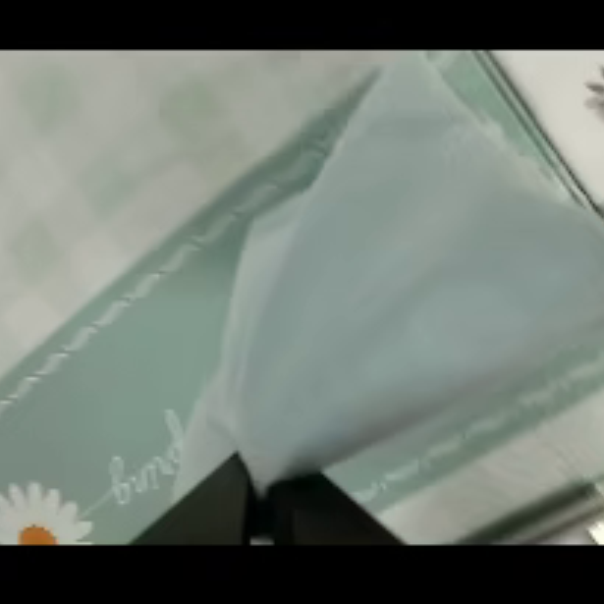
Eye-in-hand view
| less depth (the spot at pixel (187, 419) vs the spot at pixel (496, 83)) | The spot at pixel (496, 83). |
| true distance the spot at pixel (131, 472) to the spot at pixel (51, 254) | 195 mm. |
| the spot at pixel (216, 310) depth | 519 mm. |
